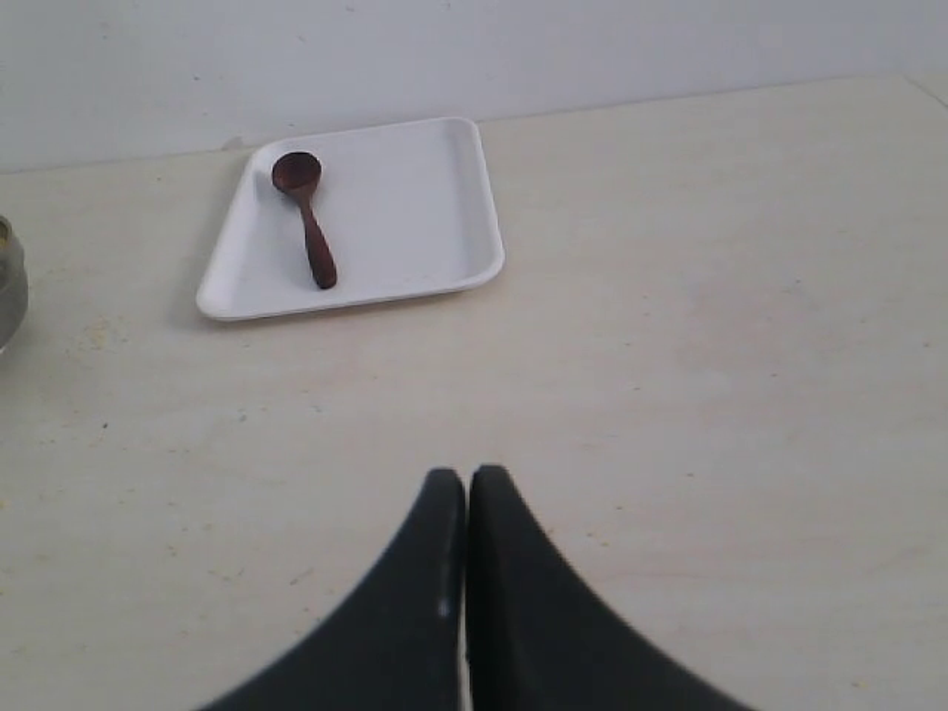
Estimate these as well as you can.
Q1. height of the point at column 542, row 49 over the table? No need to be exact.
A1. 6 centimeters.

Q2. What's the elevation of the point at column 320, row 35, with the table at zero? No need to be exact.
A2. 9 centimeters.

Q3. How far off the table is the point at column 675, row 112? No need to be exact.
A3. 0 centimeters.

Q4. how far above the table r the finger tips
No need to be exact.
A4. 16 centimeters.

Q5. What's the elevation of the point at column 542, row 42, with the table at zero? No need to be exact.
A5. 6 centimeters.

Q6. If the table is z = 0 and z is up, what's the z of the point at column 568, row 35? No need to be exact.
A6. 7 centimeters.

